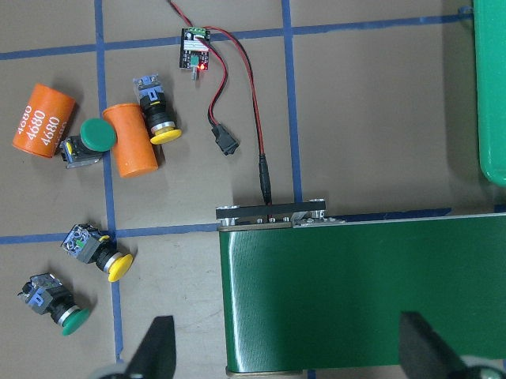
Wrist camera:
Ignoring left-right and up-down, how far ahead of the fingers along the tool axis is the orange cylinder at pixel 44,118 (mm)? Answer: Something like 283mm.
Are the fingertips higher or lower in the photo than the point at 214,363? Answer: In the photo, the fingertips appear higher than the point at 214,363.
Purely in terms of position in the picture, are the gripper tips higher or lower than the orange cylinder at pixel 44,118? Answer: The gripper tips are lower in the picture.
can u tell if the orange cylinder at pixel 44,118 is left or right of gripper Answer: Hmm, left.
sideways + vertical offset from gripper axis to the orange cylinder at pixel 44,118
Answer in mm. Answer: Move the gripper 260mm to the left and 113mm up.
